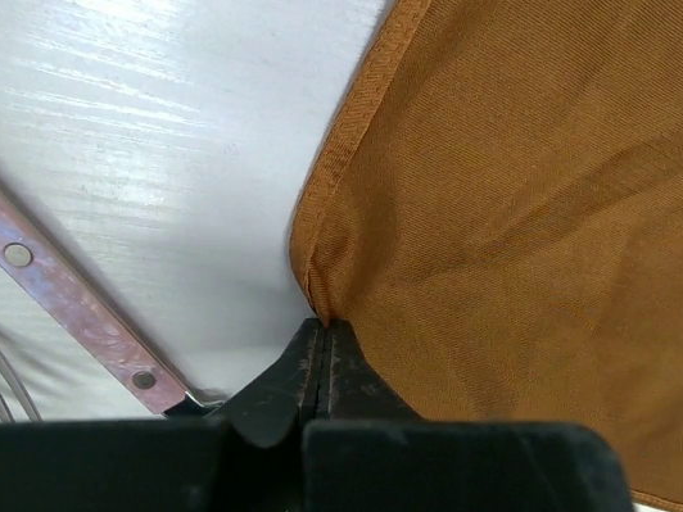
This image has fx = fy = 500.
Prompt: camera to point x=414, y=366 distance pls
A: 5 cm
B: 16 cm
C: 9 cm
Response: B

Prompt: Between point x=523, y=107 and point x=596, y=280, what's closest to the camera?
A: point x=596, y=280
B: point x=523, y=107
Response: B

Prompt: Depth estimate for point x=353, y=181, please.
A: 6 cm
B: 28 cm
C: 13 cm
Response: C

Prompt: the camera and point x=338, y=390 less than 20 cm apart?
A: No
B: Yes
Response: B

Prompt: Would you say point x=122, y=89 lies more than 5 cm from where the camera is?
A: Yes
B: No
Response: A

